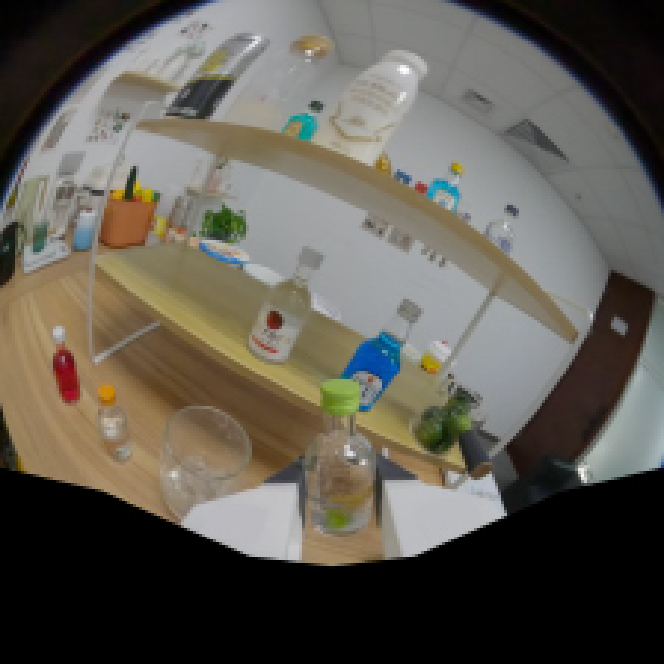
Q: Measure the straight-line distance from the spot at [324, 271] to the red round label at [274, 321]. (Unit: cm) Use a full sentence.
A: The real-world distance between the spot at [324, 271] and the red round label at [274, 321] is approximately 184.7 centimeters.
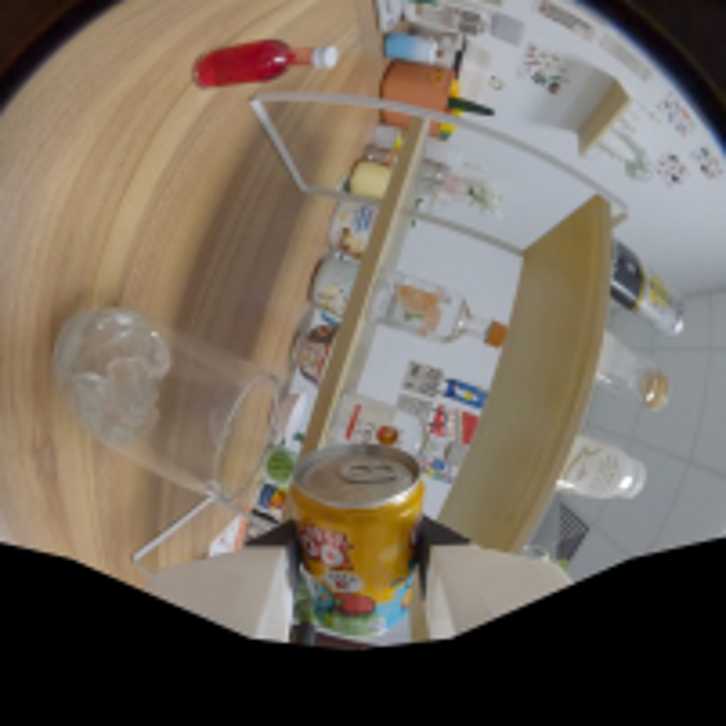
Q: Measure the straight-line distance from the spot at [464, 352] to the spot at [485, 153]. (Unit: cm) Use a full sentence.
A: The real-world distance between the spot at [464, 352] and the spot at [485, 153] is approximately 126.0 centimeters.
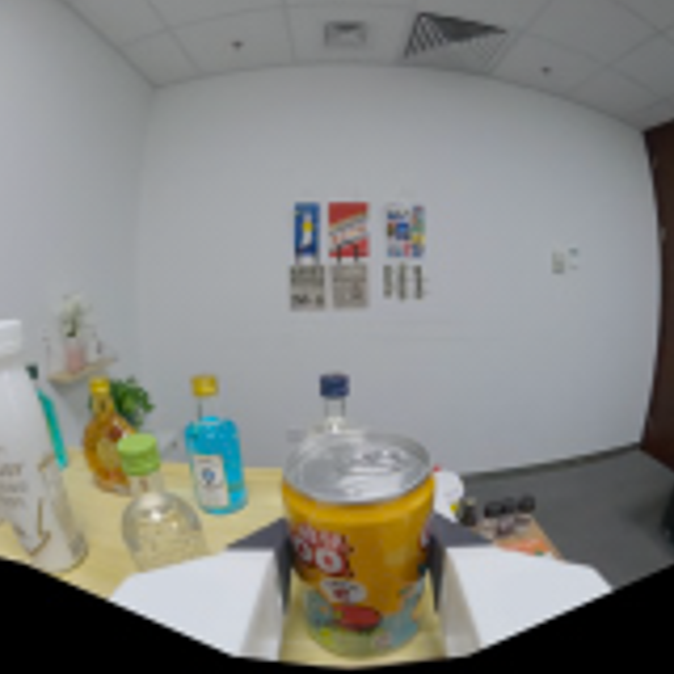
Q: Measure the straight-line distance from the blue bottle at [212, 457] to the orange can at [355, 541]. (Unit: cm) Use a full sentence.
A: The real-world distance between the blue bottle at [212, 457] and the orange can at [355, 541] is approximately 14.9 centimeters.
